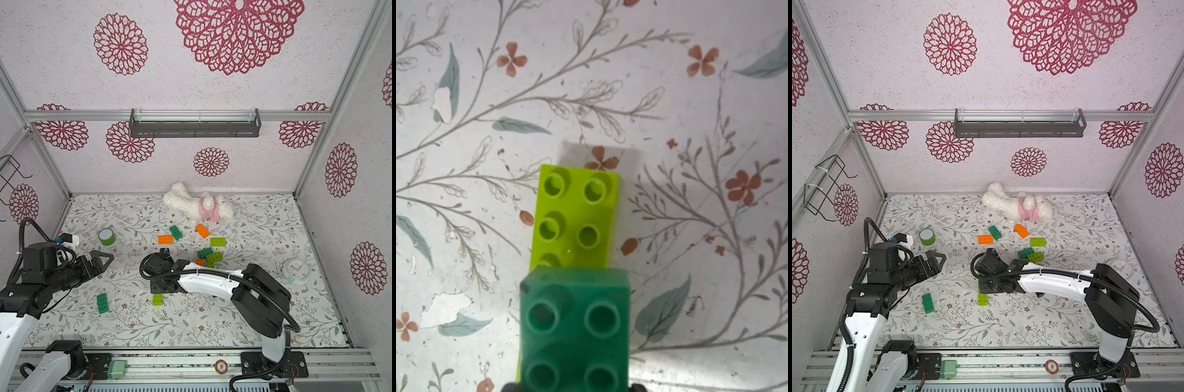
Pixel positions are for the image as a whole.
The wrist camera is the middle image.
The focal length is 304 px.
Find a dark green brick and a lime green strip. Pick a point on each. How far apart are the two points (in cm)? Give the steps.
Dark green brick: at (573, 364), depth: about 8.8 cm
Lime green strip: at (576, 214), depth: about 12.2 cm
Gap in the image plane: about 4.2 cm
Depth gap = 12.2 - 8.8 = 3.4 cm
Straight-line distance = sqrt(gap in the image plane^2 + depth gap^2) = sqrt(4.2^2 + 3.4^2) = 5.4 cm
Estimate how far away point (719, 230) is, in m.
0.126
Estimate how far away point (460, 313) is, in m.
0.159
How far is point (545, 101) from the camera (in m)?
0.140
